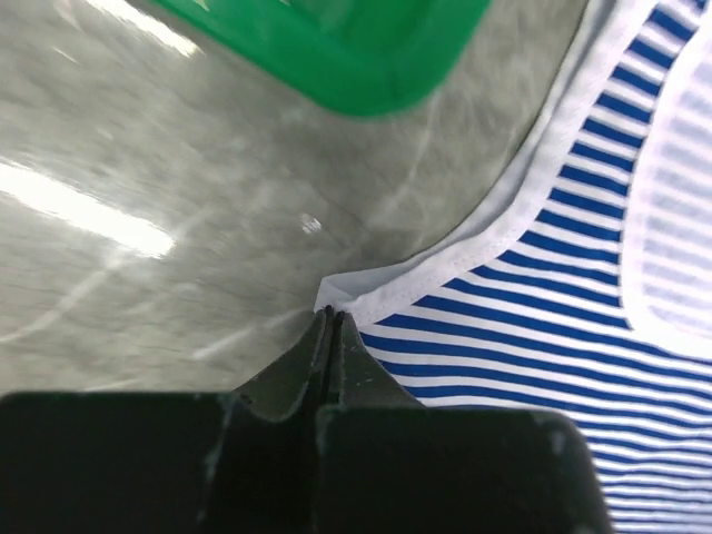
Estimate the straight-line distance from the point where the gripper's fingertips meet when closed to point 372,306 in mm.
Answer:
22

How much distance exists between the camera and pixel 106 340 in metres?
0.152

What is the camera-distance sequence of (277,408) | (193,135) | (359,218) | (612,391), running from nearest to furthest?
(277,408) < (193,135) < (359,218) < (612,391)

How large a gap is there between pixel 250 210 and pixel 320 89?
0.074m

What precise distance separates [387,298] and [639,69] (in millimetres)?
122

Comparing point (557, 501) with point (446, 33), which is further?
point (446, 33)

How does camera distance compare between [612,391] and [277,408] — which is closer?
[277,408]

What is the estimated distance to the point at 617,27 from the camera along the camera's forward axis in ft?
0.482

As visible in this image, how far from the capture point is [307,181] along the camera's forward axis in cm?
14.7

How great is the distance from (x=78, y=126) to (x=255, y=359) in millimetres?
97

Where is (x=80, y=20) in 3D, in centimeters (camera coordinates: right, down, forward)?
(-7.4, -6.8, 11.7)

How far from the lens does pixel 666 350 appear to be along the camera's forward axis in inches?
8.50

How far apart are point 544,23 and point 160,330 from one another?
17.0 centimetres

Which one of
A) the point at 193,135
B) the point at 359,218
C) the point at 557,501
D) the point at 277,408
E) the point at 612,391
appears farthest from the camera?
the point at 612,391

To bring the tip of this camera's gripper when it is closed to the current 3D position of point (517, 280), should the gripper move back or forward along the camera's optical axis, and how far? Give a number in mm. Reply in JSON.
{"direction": "forward", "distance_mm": 27}

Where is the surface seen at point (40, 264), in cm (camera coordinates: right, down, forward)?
(-10.0, -0.2, 13.8)

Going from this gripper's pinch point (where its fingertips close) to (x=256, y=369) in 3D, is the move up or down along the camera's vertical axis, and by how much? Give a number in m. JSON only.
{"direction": "down", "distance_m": 0.021}

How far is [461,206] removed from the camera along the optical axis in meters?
0.163

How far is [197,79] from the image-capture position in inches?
5.05

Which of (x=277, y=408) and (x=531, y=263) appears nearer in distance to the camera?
(x=277, y=408)

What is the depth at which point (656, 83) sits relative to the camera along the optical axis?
157mm

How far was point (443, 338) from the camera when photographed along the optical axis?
17.9 centimetres

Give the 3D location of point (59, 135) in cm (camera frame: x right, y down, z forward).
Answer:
(-8.6, -3.9, 12.6)

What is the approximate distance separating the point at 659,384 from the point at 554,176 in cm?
14.1

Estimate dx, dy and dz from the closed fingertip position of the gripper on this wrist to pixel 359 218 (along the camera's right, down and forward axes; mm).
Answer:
(8, -36, 7)

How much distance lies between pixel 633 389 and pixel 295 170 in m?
0.204

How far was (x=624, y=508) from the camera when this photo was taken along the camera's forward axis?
26.3 cm
